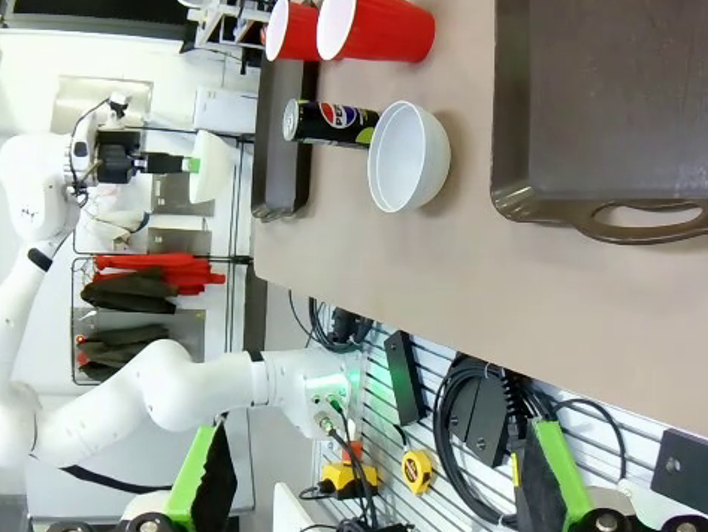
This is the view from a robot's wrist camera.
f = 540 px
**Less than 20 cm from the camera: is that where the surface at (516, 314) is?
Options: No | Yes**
No

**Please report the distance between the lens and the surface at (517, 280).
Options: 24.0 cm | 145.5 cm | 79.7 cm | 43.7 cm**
43.7 cm

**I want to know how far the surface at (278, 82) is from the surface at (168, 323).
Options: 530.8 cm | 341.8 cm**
341.8 cm

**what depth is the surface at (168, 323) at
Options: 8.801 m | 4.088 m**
4.088 m

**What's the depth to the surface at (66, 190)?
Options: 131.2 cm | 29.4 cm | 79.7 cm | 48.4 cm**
79.7 cm

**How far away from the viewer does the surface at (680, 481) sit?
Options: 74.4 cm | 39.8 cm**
39.8 cm

